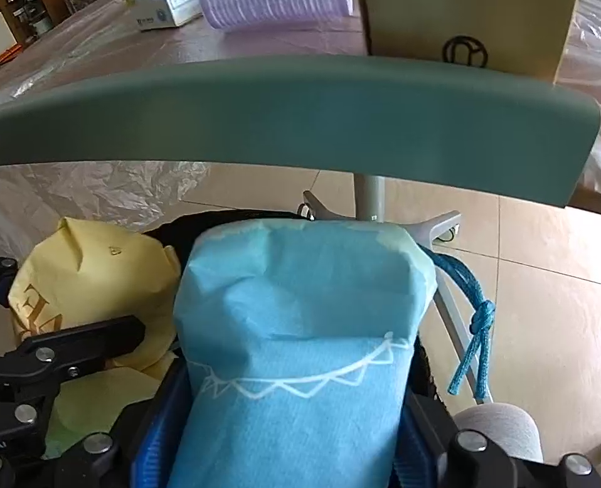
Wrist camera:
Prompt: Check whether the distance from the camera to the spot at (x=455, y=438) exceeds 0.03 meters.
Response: yes

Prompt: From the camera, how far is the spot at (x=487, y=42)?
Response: about 8.5 centimeters

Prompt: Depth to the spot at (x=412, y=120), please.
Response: about 10.4 centimeters

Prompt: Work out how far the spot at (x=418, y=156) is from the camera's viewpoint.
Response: about 11.3 centimeters

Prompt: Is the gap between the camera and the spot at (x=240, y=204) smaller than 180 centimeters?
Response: yes

